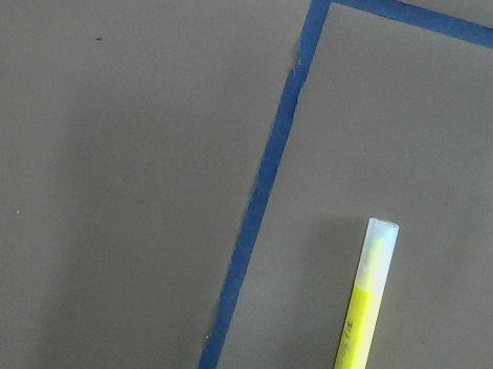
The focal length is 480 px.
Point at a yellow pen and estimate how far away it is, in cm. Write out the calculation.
Location: (380, 232)
Opposite edges: (352, 292), (380, 299)
Apparent size = √((380 - 352)² + (299 - 292)²) = 29 px
Actual size ≈ 1.5 cm
Depth = focal length × actual size / apparent size = 480 × 1.5 / 29 = 24.8 cm
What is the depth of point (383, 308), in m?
0.262
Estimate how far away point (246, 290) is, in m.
0.265
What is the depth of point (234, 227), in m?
0.264
